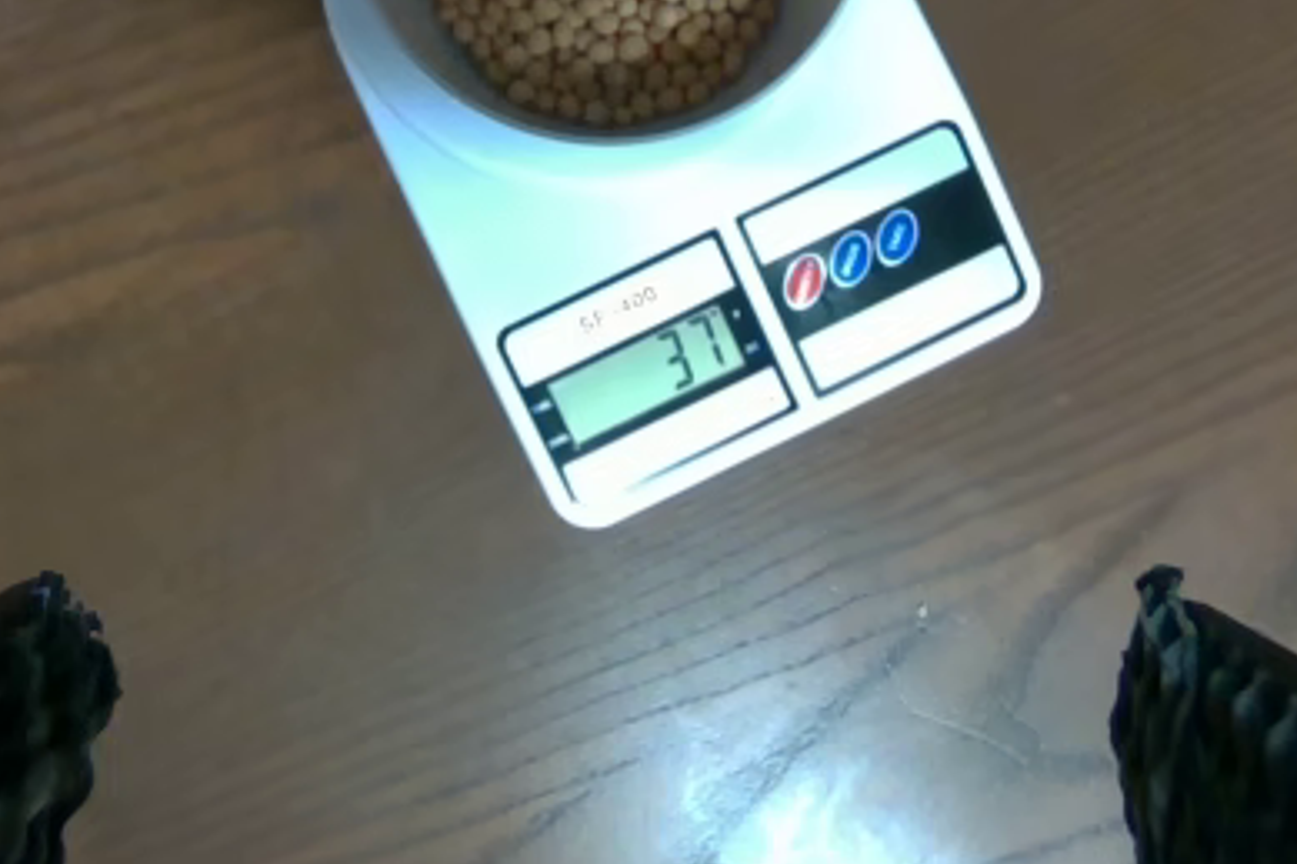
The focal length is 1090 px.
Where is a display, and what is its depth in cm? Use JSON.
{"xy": [661, 365], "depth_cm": 29.9}
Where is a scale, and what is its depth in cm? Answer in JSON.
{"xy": [715, 275], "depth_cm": 29.9}
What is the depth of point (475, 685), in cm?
31.0
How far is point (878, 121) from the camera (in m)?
0.301
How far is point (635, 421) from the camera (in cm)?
29.9
